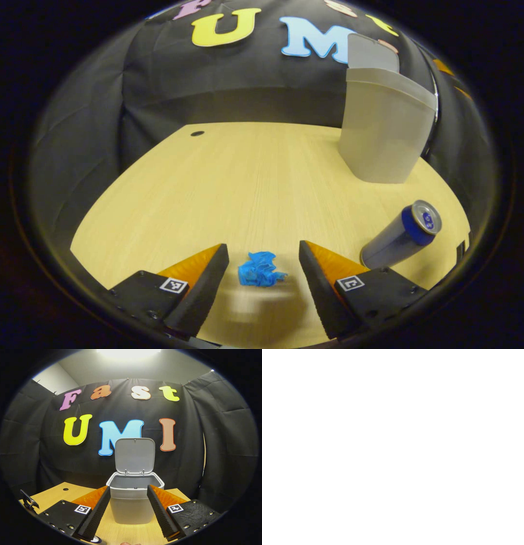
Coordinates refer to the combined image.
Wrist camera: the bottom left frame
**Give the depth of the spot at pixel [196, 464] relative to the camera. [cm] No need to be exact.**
About 61cm

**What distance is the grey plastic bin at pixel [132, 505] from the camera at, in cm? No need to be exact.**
About 23cm

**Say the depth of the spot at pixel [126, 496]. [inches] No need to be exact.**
About 9in

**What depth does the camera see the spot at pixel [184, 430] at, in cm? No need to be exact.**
About 64cm

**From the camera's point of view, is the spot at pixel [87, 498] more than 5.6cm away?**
Yep

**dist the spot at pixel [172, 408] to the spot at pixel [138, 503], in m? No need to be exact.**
About 0.80m

